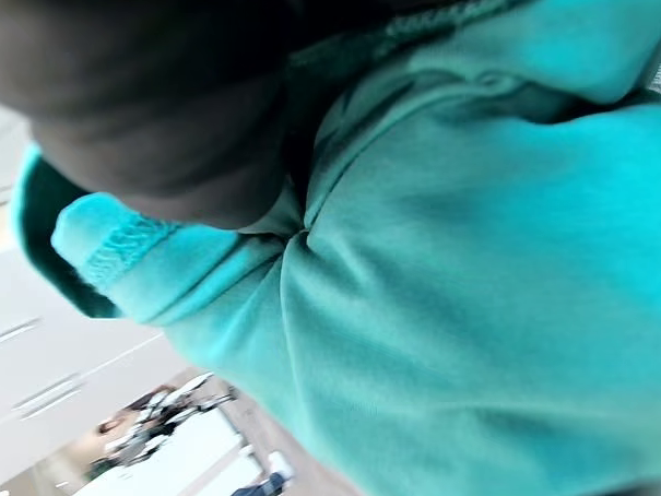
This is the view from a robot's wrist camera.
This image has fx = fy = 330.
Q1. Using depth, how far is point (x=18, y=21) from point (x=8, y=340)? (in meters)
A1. 1.195 m

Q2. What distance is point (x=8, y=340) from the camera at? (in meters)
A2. 0.876 m

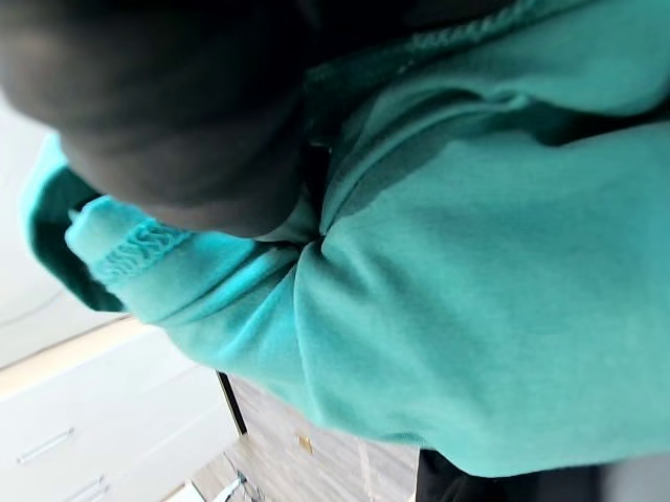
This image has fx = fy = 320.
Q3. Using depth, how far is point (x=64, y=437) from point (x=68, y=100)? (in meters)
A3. 1.573 m

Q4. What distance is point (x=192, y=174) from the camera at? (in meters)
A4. 0.081 m

